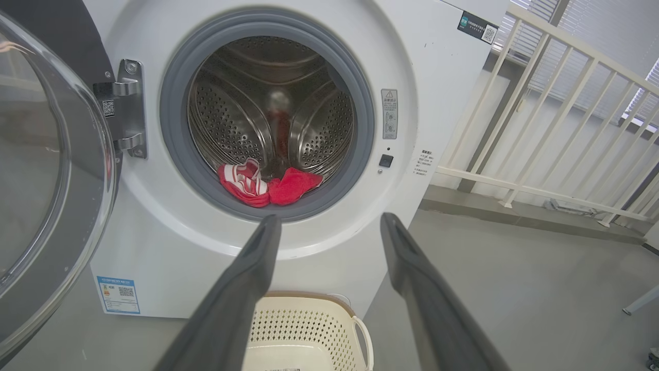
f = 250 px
- What is the distance between the camera and the spot at pixel (x=301, y=285)? Answer in m. A rough figure will do. Digits only.
= 0.56
- does the spot at pixel (x=437, y=222) sit further than 3 metres away from the lens
= No
- What's the depth of the spot at pixel (x=321, y=222) in this frame? Answer in m. A rough figure will do. Digits only.
= 0.51
- What's the camera-distance offset of the spot at pixel (x=572, y=202) beyond the spot at pixel (x=431, y=17)? Answer in m. A rough figure will do. Digits only.
= 1.49
- Estimate depth: the spot at pixel (x=500, y=91). Answer in m. A rough figure will do. Digits only.
= 1.52
- Find the distance between the spot at pixel (x=94, y=57) and the camera. Answer in m. A rough figure will do. Digits only.
= 0.27
